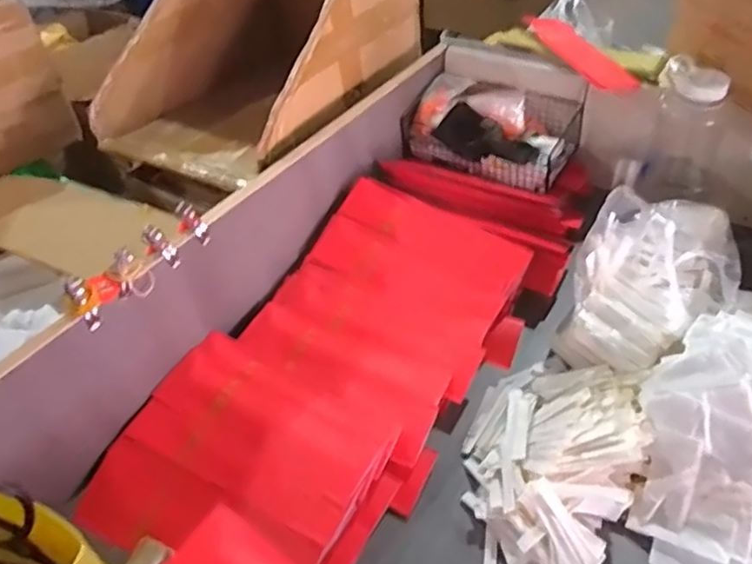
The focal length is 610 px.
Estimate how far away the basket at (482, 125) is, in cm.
103.7
